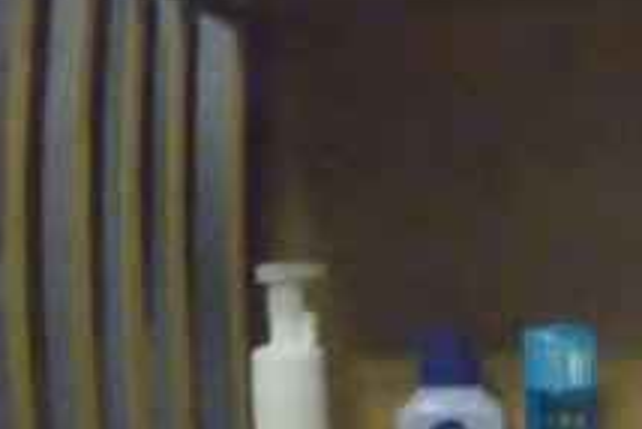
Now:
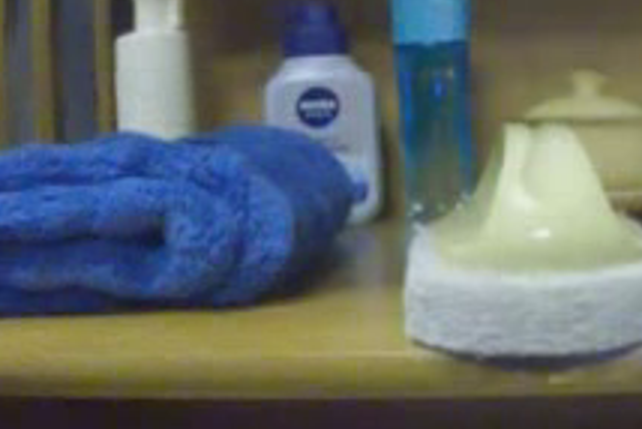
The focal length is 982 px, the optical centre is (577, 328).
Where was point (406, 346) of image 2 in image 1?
out of view
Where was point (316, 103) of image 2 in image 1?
out of view
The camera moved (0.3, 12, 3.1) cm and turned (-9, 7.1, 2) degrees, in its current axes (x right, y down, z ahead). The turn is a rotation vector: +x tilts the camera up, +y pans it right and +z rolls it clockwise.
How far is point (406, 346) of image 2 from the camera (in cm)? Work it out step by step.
In image 1: out of view, so can't triangulate
Estimated depth ≈ 25.5 cm
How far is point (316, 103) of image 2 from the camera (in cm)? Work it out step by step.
In image 1: out of view, so can't triangulate
Estimated depth ≈ 50.0 cm
